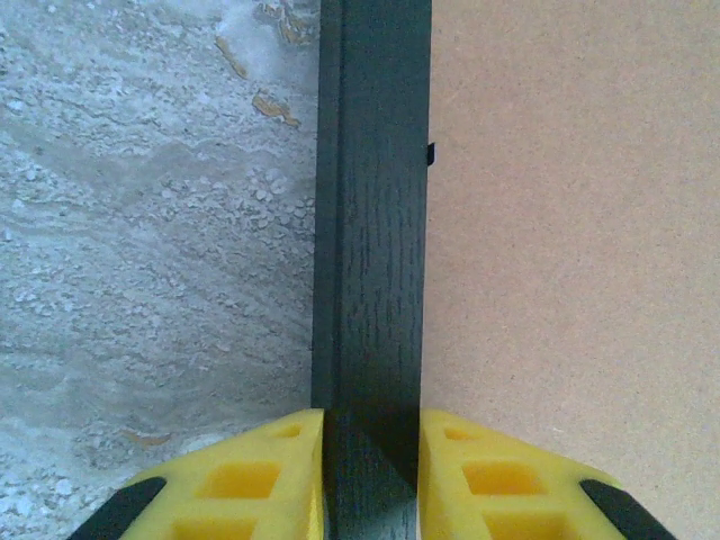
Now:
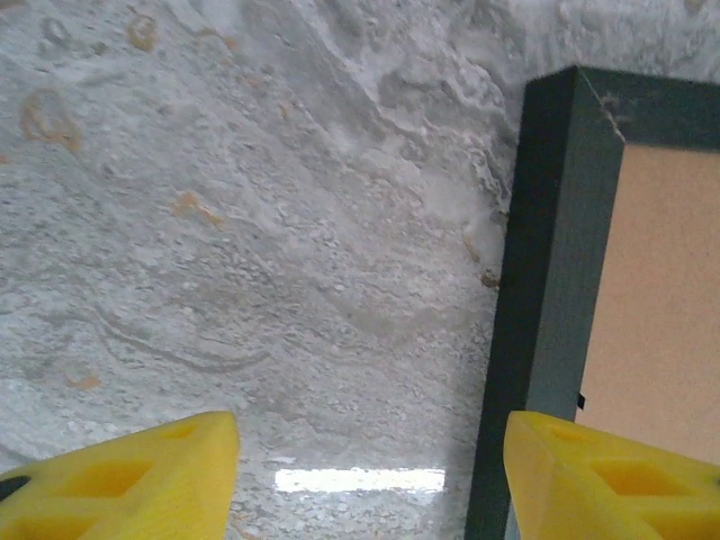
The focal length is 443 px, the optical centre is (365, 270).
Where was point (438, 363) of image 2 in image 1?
[202, 233]
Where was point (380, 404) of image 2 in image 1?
[112, 300]
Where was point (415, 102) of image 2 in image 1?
out of view
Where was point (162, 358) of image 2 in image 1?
out of view
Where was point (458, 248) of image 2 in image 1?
[210, 54]
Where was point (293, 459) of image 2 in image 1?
out of view
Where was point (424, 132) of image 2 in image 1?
out of view
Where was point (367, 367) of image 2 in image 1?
[81, 238]
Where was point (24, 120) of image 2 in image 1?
out of view
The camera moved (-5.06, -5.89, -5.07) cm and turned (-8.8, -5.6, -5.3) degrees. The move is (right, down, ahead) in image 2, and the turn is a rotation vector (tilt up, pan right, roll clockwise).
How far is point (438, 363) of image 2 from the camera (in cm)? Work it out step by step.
Match in image 1: (202, 233)
Lens distortion: small
With the camera's turn undone = (202, 233) rotated by (8.8, 5.6, 5.3) degrees = (253, 152)
Disparity in y = 152 - 363 = -211 px
Pixels from centre = 152 - 270 = -118 px
Depth = (focal length × move down - pixels from centre × move ahead) / disparity = (443 × (-5.89) - (-118) × (-5.07)) / (-211) = (-2609.27 - 598.26) / (-211) = -3207.53 / (-211) = 15.2 cm
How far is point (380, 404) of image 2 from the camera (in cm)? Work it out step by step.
Match in image 1: (112, 300)
Lens distortion: small
With the camera's turn undone = (112, 300) rotated by (8.8, 5.6, 5.3) degrees = (167, 211)
Disparity in x = 167 - 380 = -213 px
Pixels from centre = 167 - 365 = -198 px
Depth = (focal length × move right - pixels from centre × move ahead) / disparity = (443 × (-5.06) - (-198) × (-5.07)) / (-213) = (-2241.58 - 1003.86) / (-213) = -3245.44 / (-213) = 15.2 cm
